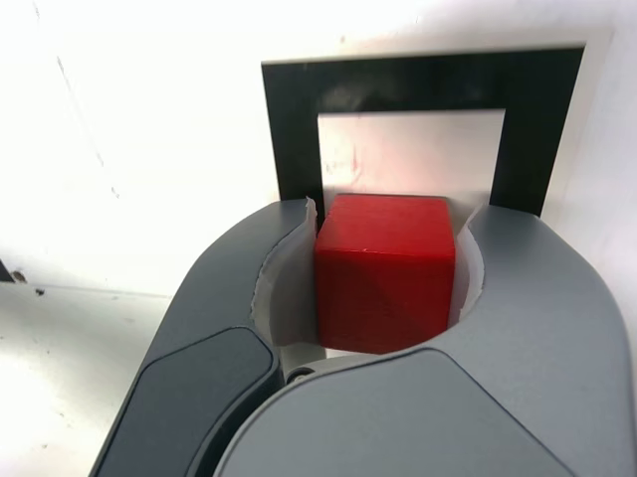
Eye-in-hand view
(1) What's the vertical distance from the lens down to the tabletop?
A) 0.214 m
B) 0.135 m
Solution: B) 0.135 m
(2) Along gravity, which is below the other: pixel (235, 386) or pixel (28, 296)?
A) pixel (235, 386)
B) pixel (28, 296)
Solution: B) pixel (28, 296)
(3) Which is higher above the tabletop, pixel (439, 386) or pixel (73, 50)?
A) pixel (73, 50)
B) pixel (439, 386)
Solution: B) pixel (439, 386)
